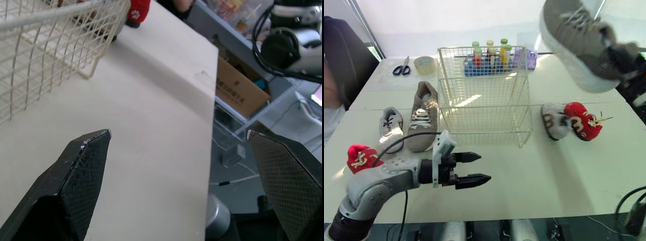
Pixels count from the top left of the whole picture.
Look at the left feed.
Looking at this photo, what's the depth of pixel 34,138? (in centimeters) Leave out the unit.
16.5
What distance separates pixel 284,151 from the camera? (in centimeters) Leave out the unit.
7.3
Camera-to-pixel 95,111 range? (in centimeters) Leave out the unit.
21.9
From where this photo was taken, how far away is pixel 313,157? (in centimeters) Leave out the unit.
6.8
please estimate depth for pixel 299,38
(in centimeters) Leave out the unit.
28.8
Compute the norm of the vector from pixel 284,151 to pixel 299,38. (in centimeters) Leave out the unit.
29.7
